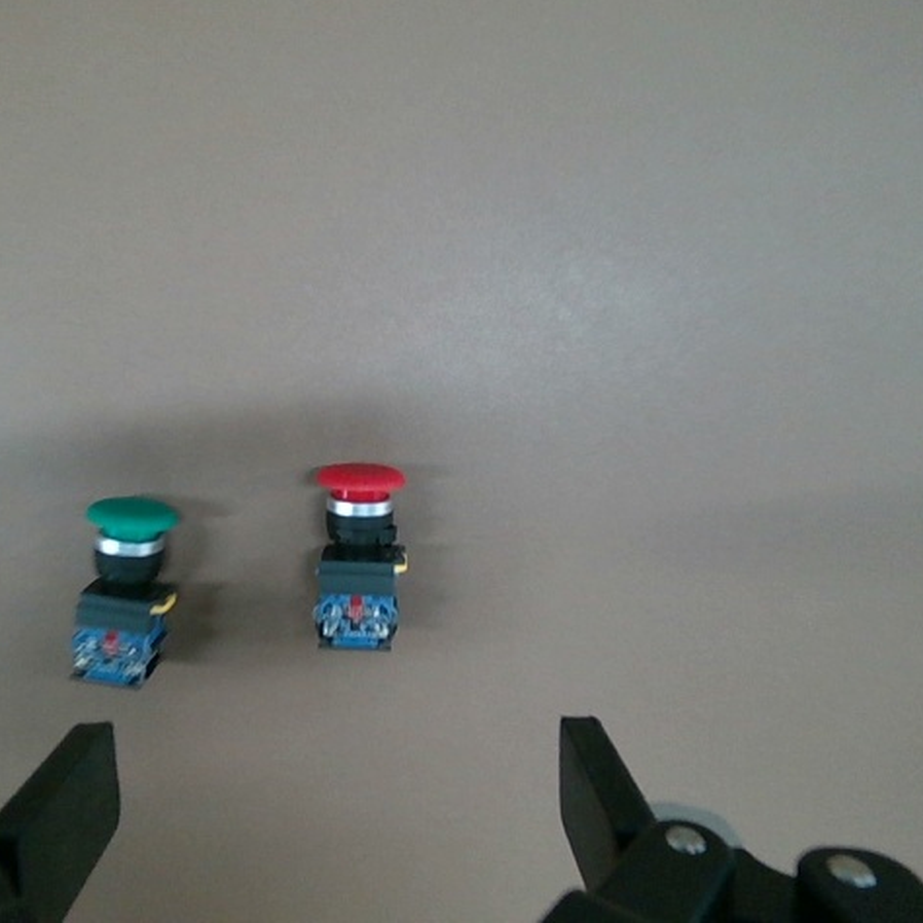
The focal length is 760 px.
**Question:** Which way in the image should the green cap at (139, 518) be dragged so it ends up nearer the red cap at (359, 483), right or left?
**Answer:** Right

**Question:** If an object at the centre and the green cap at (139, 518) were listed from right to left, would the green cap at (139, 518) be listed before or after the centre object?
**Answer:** After

